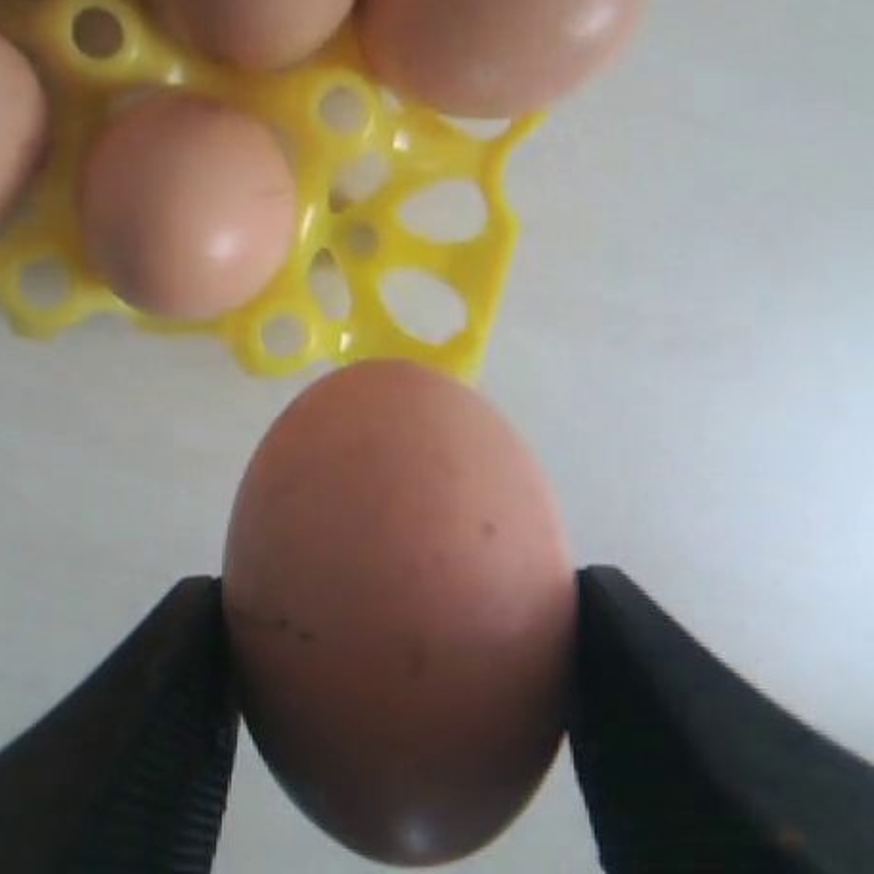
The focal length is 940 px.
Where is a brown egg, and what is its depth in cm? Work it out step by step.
Pixel: (398, 580)
Edges: (226, 612), (574, 612)
Size in the image = 574 − 226 = 348 px
Real size ≈ 4.0 cm
Depth = focal length × real size ÷ size in the image = 940 × 4.0 ÷ 348 = 10.8 cm
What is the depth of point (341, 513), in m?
0.102
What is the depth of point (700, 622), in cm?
29.0
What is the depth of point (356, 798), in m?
0.100
